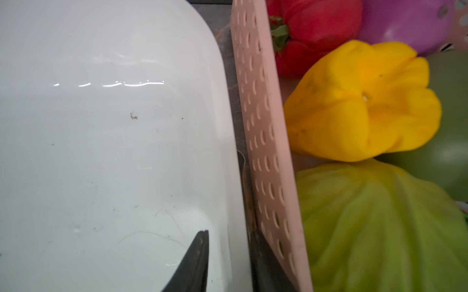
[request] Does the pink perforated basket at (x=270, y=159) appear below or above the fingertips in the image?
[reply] The pink perforated basket at (x=270, y=159) appears above the fingertips in the image.
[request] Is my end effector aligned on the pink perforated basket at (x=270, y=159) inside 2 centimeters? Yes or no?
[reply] no
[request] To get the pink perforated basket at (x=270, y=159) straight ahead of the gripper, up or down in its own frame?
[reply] It's up.
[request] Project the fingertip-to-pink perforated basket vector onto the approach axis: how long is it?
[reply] 0.8 centimeters ahead.
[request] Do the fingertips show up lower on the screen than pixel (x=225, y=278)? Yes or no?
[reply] No.
